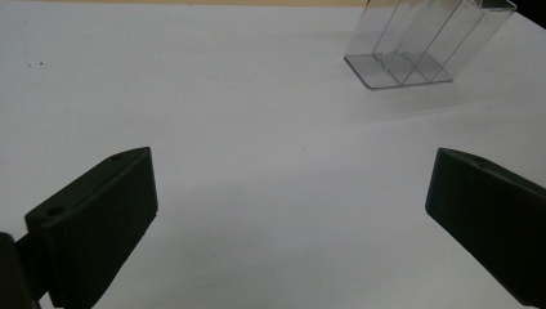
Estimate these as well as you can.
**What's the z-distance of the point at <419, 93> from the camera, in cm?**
30.0

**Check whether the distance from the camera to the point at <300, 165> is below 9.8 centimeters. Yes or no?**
No.

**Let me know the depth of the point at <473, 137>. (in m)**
0.271

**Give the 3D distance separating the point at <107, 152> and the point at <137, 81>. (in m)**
0.075

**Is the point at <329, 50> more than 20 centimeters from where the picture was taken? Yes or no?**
Yes.

